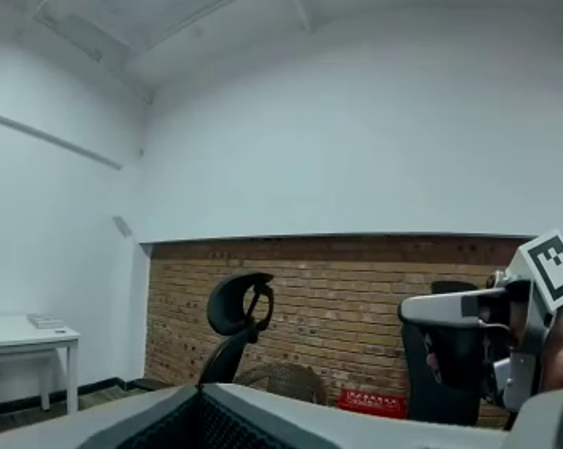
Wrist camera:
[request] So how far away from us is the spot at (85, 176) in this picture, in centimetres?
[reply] 159.4 centimetres
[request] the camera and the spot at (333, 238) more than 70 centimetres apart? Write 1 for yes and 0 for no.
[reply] 1
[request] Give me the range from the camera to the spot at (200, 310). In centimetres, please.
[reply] 174.3 centimetres
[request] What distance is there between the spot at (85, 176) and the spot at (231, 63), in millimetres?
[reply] 1642 millimetres
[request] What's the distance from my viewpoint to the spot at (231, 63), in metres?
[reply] 2.059 metres
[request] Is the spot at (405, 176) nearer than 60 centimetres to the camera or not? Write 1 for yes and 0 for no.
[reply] 0
